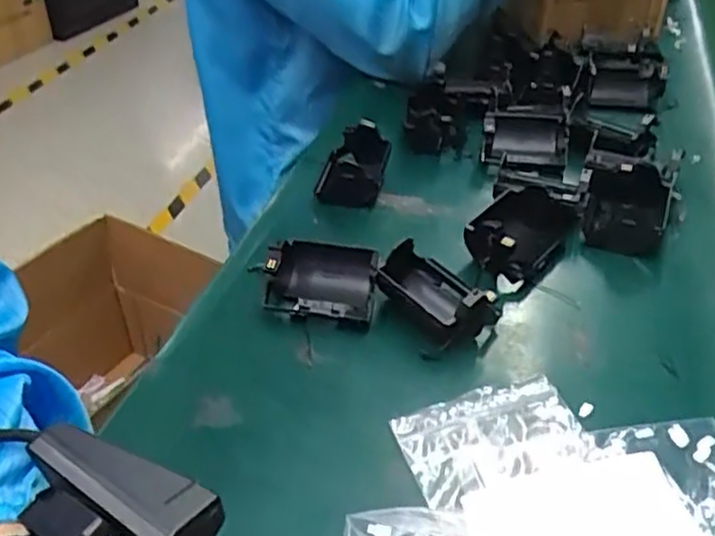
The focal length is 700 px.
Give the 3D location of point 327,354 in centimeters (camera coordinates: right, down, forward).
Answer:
(-1.9, 5.3, 43.2)

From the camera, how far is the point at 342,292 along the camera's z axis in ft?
1.521

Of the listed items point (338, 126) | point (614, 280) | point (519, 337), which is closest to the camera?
point (519, 337)

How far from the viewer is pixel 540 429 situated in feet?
1.267

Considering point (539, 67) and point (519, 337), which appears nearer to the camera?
point (519, 337)

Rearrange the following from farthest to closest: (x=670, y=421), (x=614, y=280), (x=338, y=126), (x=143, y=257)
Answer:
1. (x=143, y=257)
2. (x=338, y=126)
3. (x=614, y=280)
4. (x=670, y=421)

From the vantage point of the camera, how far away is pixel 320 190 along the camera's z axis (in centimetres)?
57.7

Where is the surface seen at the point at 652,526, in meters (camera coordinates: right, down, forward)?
(0.142, 0.124, 0.337)

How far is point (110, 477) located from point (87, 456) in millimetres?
12

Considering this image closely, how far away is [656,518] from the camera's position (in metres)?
0.340

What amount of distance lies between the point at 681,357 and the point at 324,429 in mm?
221

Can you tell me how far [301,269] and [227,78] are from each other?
49.7 centimetres

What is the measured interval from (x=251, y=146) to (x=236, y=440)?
601 millimetres

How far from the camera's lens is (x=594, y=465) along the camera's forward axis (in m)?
0.368

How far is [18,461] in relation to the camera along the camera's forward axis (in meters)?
0.270

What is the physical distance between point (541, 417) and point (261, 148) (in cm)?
62.5

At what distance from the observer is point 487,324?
43.8cm

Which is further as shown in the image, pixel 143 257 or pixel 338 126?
pixel 143 257

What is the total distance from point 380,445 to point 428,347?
7.4cm

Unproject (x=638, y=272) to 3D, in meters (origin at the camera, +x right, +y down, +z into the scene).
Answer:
(0.201, 0.003, 0.500)

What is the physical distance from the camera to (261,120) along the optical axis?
906 mm

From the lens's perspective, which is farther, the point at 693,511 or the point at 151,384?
the point at 151,384

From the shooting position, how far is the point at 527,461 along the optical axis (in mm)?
364
